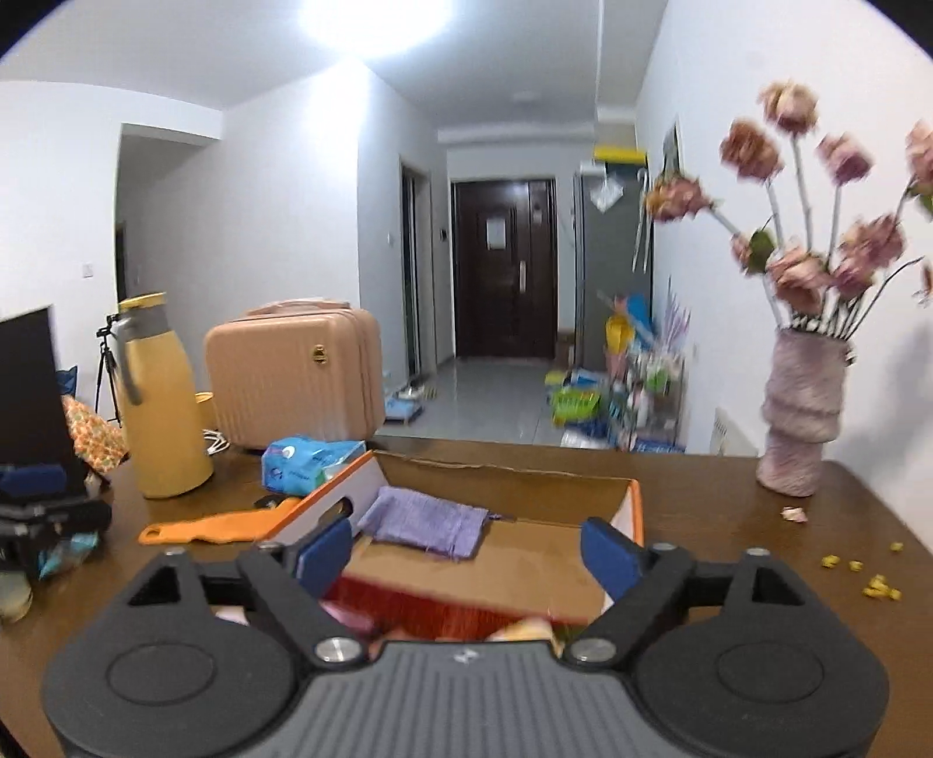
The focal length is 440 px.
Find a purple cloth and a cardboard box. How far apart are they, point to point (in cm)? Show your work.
Purple cloth: pixel (429, 520), depth ≈ 47.2 cm
Cardboard box: pixel (519, 490), depth ≈ 49.9 cm
Offset across the image ≈ 10.7 cm
Depth offset = 49.9 - 47.2 = 2.7 cm
Straight-line distance = √(offset across the image² + depth offset²) = √(10.7² + 2.7²) = 11.0 cm
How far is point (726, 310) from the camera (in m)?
1.348
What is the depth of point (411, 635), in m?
0.318
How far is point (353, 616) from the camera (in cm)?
29.8
